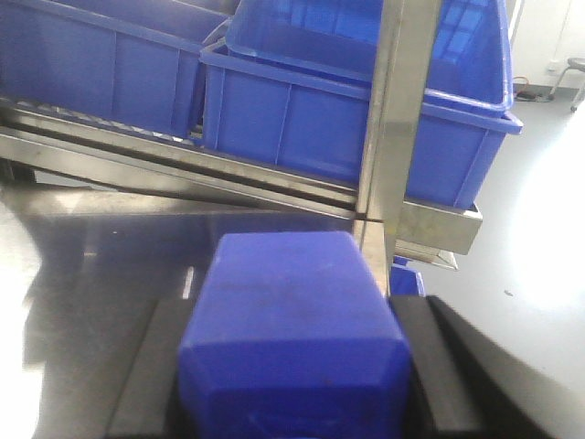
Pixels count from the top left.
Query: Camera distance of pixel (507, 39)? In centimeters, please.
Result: The camera is separated from pixel (507, 39) by 75.3 centimeters.
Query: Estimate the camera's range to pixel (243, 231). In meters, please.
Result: The distance between the lens and pixel (243, 231) is 0.632 meters.
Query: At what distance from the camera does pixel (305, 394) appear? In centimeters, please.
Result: Pixel (305, 394) is at a depth of 7.7 centimeters.
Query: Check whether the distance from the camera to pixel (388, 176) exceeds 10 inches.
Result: Yes.
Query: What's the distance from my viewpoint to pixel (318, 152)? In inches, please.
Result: In camera coordinates, pixel (318, 152) has a depth of 28.9 inches.
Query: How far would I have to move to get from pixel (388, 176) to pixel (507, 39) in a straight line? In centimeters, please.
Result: Pixel (388, 176) and pixel (507, 39) are 33.1 centimeters apart.
